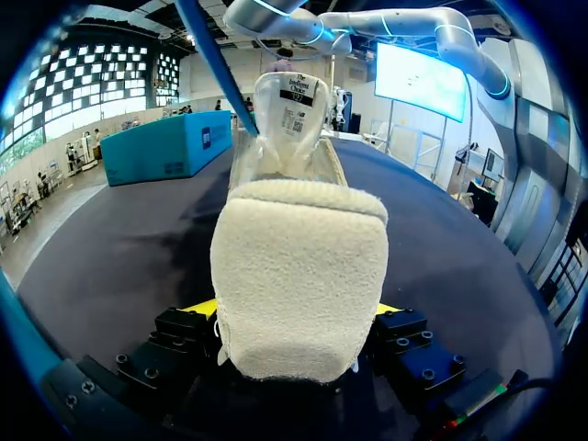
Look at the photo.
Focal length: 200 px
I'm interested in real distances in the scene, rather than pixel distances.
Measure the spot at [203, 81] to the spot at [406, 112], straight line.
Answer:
6.69 metres
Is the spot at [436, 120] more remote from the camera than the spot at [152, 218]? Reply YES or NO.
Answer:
YES
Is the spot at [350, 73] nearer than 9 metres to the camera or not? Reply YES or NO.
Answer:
YES
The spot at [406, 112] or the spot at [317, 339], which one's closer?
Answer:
the spot at [317, 339]
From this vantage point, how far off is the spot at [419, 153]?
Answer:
2.65 metres
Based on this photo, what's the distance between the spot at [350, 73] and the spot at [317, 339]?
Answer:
6.67 metres
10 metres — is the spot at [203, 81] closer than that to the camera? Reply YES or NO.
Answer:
YES
